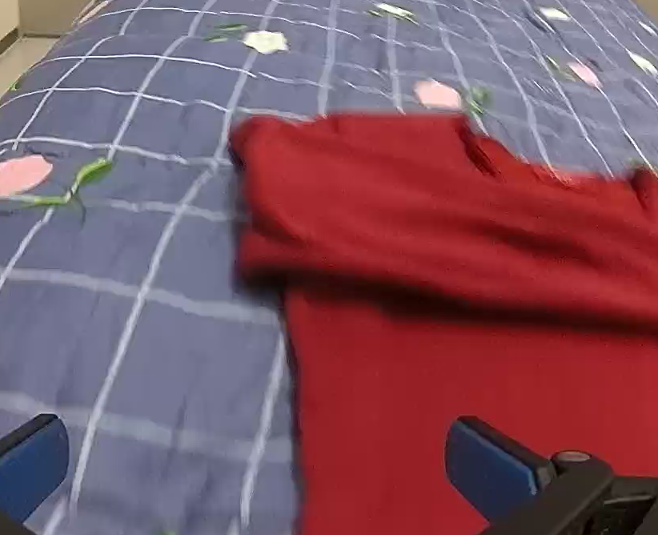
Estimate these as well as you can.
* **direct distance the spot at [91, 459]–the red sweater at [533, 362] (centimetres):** 20.9
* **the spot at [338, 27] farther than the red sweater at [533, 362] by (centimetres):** 32.0
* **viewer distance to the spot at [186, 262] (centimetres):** 29.4
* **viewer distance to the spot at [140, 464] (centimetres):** 21.0
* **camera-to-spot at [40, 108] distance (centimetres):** 38.2
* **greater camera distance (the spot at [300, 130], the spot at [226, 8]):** spot at [226, 8]
